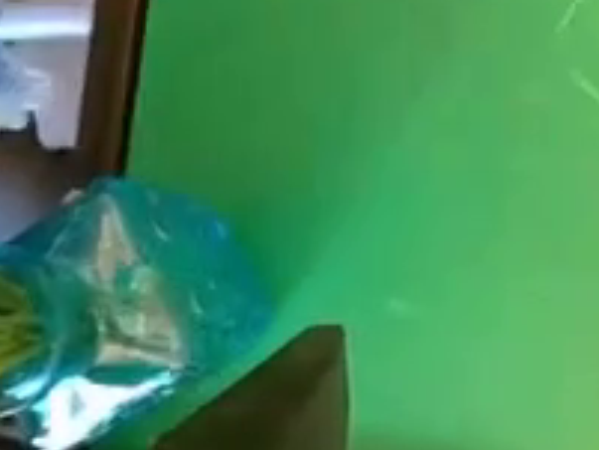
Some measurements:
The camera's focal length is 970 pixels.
Comparing how far the blue vase at (126, 314) and the surface at (534, 210) are from the camera, the nearer is the blue vase at (126, 314).
In this image, the depth of the surface at (248, 150) is roughly 383 mm.
The depth of the surface at (514, 418) is 341 mm.
